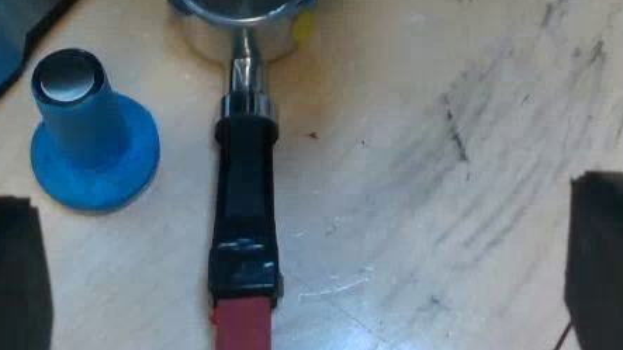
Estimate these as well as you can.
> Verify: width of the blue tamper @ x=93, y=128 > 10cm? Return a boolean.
False
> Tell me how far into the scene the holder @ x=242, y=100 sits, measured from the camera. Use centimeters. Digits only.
34.0
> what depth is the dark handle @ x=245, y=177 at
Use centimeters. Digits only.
32.3
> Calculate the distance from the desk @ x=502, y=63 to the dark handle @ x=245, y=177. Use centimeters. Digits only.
13.2
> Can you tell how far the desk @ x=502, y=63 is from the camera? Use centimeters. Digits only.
37.9
